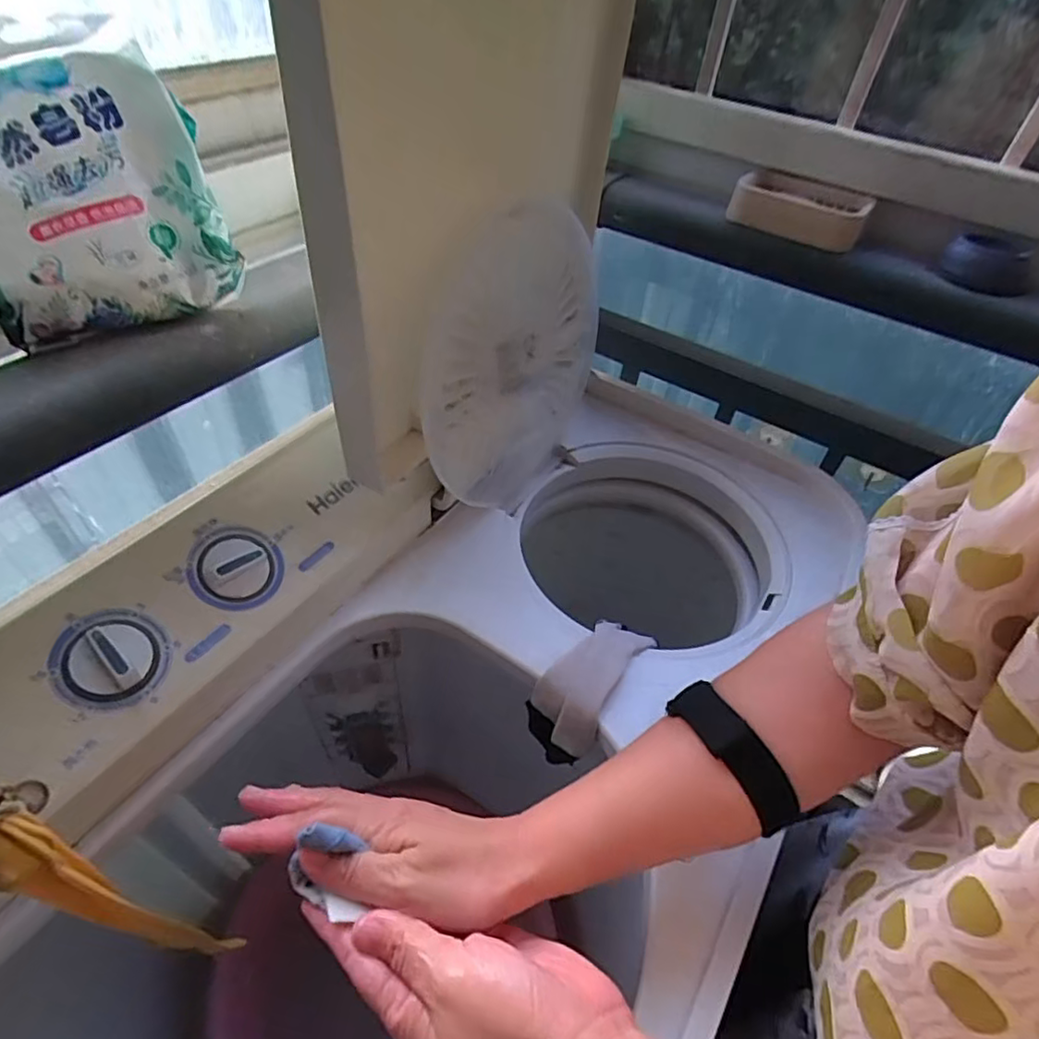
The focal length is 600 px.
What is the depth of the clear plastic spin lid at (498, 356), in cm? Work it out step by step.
Edges: (546, 202), (470, 506)
Physical size ~ 27.6 cm
Size in the image = sqrt((546 - 470)**2 + (506 - 202)**2) = 313 px
Distance = focal length * physical size / size in the image = 600 * 27.6 / 313 = 52.9 cm
